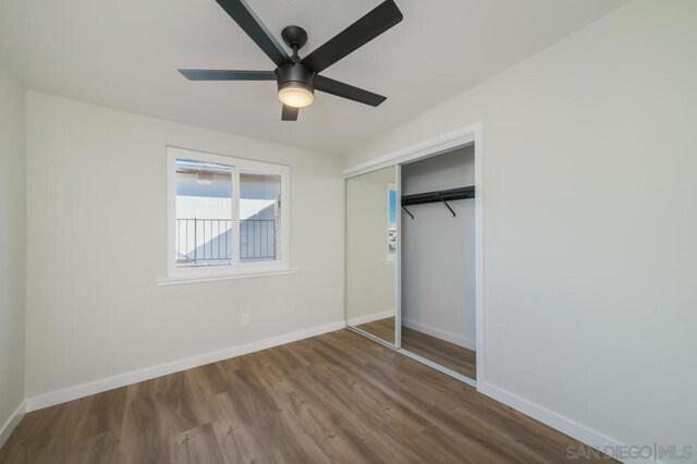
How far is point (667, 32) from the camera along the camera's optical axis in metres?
1.35

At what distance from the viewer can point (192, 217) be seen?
282cm

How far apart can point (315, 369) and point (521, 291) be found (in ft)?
6.30

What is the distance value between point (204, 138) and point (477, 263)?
288 centimetres

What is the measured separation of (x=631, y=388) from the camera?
146 centimetres

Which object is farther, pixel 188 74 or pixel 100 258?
pixel 100 258

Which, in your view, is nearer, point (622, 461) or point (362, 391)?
point (622, 461)

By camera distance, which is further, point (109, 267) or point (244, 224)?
point (244, 224)

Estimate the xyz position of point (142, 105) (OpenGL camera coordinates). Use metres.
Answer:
(-1.75, 1.08, -2.28)

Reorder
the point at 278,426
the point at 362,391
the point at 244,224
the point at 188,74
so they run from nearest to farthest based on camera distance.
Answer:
the point at 188,74 < the point at 278,426 < the point at 362,391 < the point at 244,224

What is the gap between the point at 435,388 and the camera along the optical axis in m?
2.26

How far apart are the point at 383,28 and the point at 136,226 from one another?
101 inches

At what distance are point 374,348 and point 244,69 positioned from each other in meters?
2.92

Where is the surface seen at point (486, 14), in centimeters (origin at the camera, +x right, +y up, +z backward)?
(74, 117, -144)

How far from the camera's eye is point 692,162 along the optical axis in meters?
1.29

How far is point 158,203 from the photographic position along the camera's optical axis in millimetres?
2525

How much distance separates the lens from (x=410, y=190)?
3699mm

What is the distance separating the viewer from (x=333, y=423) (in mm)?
1858

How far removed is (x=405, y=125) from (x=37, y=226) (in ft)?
10.6

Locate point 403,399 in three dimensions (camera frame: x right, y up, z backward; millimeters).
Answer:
(434, -1318, -2115)

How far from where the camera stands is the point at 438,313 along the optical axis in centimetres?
333

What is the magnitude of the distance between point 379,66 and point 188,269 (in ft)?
8.40

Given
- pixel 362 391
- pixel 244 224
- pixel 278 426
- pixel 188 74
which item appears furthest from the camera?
pixel 244 224
